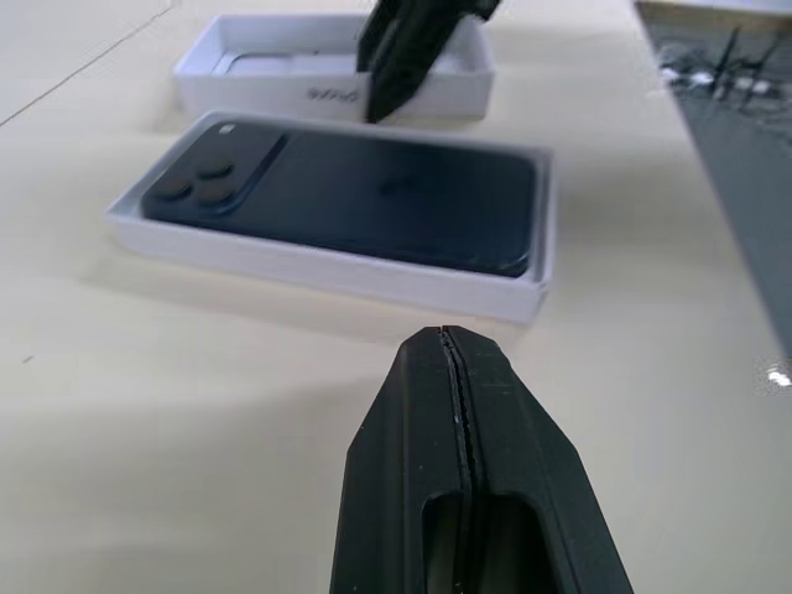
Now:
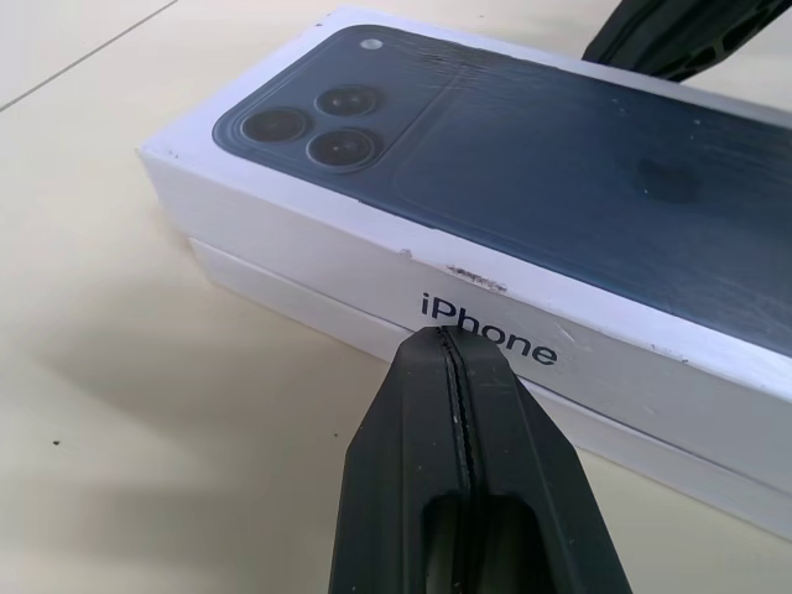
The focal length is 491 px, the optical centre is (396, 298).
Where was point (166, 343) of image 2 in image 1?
[96, 300]
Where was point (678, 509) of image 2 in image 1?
hidden
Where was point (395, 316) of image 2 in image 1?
[241, 242]
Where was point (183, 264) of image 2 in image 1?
[103, 252]
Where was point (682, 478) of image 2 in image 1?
[428, 310]
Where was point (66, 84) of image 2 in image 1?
out of view
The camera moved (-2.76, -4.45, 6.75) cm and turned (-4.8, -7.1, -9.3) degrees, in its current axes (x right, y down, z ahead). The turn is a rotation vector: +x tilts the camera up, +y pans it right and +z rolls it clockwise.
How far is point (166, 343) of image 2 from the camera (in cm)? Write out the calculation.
Match in image 1: (96, 300)
Lens distortion: small
Corrected for the turn = (96, 300) rotated by (4.8, 7.1, 9.3) degrees = (179, 219)
Disparity in y = 219 - 343 = -124 px
Pixels from centre = 219 - 298 = -79 px
Depth = (focal length * move down - pixels from centre * move ahead) / disparity = (491 * (-4.45) - (-79) * 6.75) / (-124) = (-2184.95 - (-533.25)) / (-124) = -1651.7 / (-124) = 13.3 cm
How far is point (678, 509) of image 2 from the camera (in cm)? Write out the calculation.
Match in image 1: hidden, so can't triangulate
Depth by eye ~ 10.8 cm
